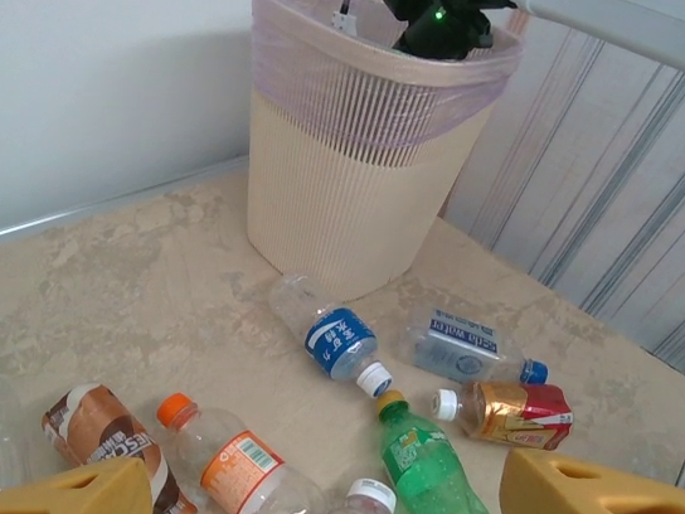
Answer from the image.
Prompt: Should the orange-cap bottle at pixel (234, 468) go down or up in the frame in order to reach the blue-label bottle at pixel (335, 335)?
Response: up

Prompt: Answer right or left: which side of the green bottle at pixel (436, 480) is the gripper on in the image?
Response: left

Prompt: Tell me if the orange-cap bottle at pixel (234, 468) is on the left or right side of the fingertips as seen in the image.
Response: left

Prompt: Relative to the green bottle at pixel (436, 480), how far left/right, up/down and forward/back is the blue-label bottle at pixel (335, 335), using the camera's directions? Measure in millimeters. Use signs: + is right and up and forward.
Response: (-80, 112, 87)

